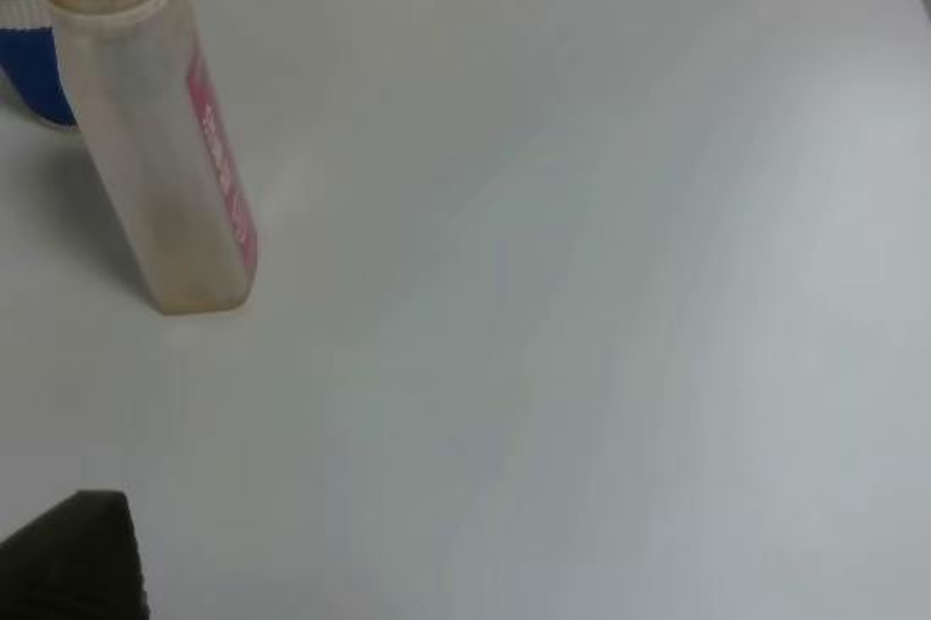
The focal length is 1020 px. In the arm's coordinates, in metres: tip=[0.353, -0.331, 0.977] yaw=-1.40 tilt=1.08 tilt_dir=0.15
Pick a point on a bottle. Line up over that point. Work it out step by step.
Bottle: pixel (153, 134)
Going straight down, the gripper lands: below the picture
Error right in the picture: about -0.130 m
Error up in the picture: about 0.218 m
Picture right, in the arm's axes = (cos(yaw), sin(yaw)) = (cos(-1.40), sin(-1.40)) = (0.170, -0.985)
Picture up, in the arm's axes = (-sin(yaw), cos(yaw)) = (0.985, 0.170)
Move = error right * picture right + error up * picture up = -0.130 * (0.170, -0.985) + 0.218 * (0.985, 0.170) = (0.193, 0.165) m
New position = tip + move = (0.353, -0.331) + (0.193, 0.165) = (0.546, -0.166) m
Distance to move = sqrt(0.193^2 + 0.165^2) = 0.254 m
Lined up before the move (within 0.02 m)? 0.254 >= 0.02, so no
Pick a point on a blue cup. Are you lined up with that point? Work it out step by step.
Blue cup: pixel (26, 60)
Going straight down, the gripper lands: below the picture
Error right in the picture: about -0.219 m
Error up in the picture: about 0.321 m
Picture right, in the arm's axes = (cos(yaw), sin(yaw)) = (cos(-1.40), sin(-1.40)) = (0.170, -0.985)
Picture up, in the arm's axes = (-sin(yaw), cos(yaw)) = (0.985, 0.170)
Move = error right * picture right + error up * picture up = -0.219 * (0.170, -0.985) + 0.321 * (0.985, 0.170) = (0.279, 0.270) m
New position = tip + move = (0.353, -0.331) + (0.279, 0.270) = (0.632, -0.061) m
Distance to move = sqrt(0.279^2 + 0.270^2) = 0.388 m
Lined up (within 0.02 m)? 0.388 >= 0.02, so no
